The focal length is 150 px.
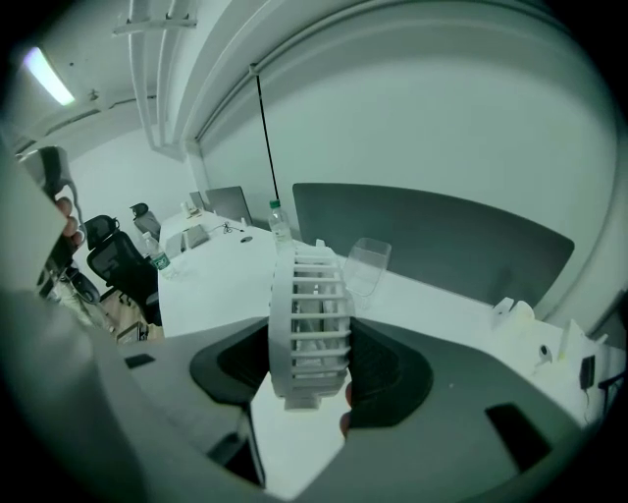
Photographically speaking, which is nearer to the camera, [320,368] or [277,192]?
[320,368]

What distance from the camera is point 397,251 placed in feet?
1.19

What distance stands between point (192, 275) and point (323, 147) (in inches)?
32.37

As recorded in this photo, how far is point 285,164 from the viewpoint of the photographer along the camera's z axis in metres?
0.83

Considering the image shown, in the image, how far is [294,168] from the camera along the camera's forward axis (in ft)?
2.61

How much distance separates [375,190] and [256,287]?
436mm

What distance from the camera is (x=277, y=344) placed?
0.07m

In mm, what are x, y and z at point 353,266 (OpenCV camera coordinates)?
(119, 57, 417)

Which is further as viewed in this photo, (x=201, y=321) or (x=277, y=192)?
(x=277, y=192)

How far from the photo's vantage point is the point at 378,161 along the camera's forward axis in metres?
0.51

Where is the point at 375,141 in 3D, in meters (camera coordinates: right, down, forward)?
(0.239, -0.402, 0.471)

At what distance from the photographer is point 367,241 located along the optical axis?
0.40 m

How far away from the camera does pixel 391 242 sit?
1.193ft

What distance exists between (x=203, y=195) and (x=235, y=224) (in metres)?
1.64

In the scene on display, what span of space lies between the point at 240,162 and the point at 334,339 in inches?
57.60

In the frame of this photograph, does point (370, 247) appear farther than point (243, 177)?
No

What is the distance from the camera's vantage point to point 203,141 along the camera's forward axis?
147.4 centimetres

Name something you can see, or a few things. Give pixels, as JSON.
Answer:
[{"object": "fan", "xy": [309, 319]}]
